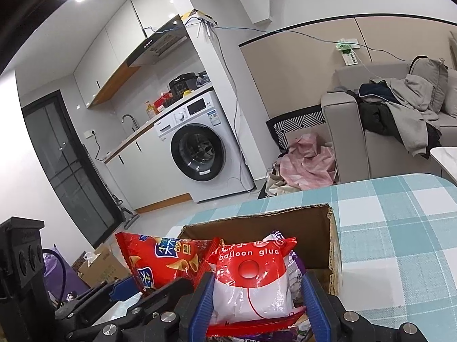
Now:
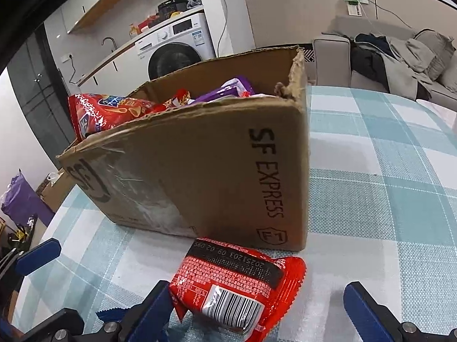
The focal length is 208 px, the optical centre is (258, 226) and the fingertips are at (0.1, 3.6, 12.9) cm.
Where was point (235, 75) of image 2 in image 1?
[275, 228]
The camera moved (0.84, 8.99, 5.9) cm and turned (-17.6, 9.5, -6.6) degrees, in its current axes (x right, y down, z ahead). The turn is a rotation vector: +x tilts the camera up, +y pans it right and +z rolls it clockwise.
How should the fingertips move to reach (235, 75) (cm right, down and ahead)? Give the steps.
In image 1: (275, 228)
Lens distortion: too large to triangulate
Depth ~ 17.6 cm
Right of the camera ~ -2.4 cm
Down from the camera ~ -16.0 cm
Offset = (right, down, depth) - fingertips = (-2.4, -16.0, 17.6) - (0.1, 3.6, 12.9) = (-2.5, -19.6, 4.7) cm
Is that point where the fingertips would close? no
